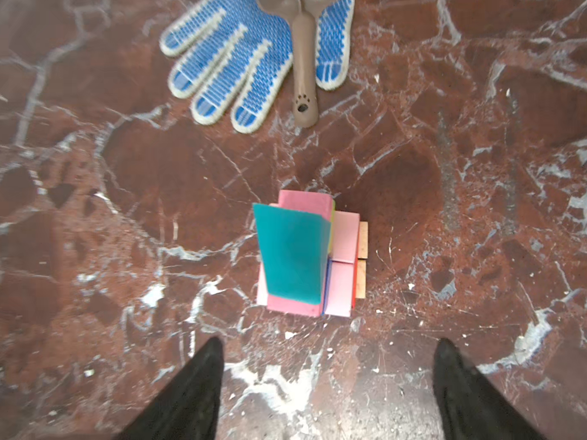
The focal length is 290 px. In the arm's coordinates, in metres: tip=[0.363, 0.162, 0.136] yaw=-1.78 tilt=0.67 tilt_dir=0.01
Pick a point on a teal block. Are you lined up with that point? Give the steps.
Teal block: pixel (291, 233)
Going straight down, the gripper lands at: (346, 301)
Error right in the picture ≈ -0.017 m
Error up in the picture ≈ 0.037 m
Picture right, in the arm's axes = (cos(yaw), sin(yaw)) = (cos(-1.78), sin(-1.78)) = (-0.208, -0.978)
Picture up, in the arm's axes = (-sin(yaw), cos(yaw)) = (0.978, -0.208)
Move = error right × picture right + error up × picture up = -0.017 × (-0.208, -0.978) + 0.037 × (0.978, -0.208) = (0.040, 0.009) m
Goal = tip + move = (0.363, 0.162) + (0.040, 0.009) = (0.403, 0.171) m
Distance to move = √(0.040² + 0.009²) = 0.041 m
Lined up (within 0.02 m)? 0.041 ≥ 0.02, so no
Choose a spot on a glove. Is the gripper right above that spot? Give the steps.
Glove: pixel (237, 61)
Going straight down, the gripper lands at: (346, 301)
Error right in the picture ≈ -0.096 m
Error up in the picture ≈ 0.181 m
Picture right, in the arm's axes = (cos(yaw), sin(yaw)) = (cos(-1.78), sin(-1.78)) = (-0.208, -0.978)
Picture up, in the arm's axes = (-sin(yaw), cos(yaw)) = (0.978, -0.208)
Move = error right × picture right + error up × picture up = -0.096 × (-0.208, -0.978) + 0.181 × (0.978, -0.208) = (0.197, 0.056) m
Goal = tip + move = (0.363, 0.162) + (0.197, 0.056) = (0.560, 0.218) m
Distance to move = √(0.197² + 0.056²) = 0.205 m
Lined up (within 0.02 m)? 0.205 ≥ 0.02, so no
